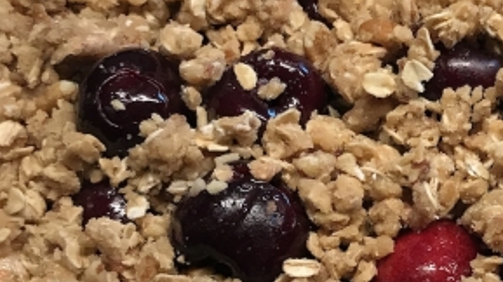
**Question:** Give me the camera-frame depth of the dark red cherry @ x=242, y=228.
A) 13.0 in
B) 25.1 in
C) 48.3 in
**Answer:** A

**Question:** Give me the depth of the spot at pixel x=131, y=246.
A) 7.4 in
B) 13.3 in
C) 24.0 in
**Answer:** B

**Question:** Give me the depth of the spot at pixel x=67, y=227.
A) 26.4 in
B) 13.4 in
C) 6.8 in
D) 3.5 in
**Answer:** B

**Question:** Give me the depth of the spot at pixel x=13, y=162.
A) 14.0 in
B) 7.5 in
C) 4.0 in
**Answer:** A

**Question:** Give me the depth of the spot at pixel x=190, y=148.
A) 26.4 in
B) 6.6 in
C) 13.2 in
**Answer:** C

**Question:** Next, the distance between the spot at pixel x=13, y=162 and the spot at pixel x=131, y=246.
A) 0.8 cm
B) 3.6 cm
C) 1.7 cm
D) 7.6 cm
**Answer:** B

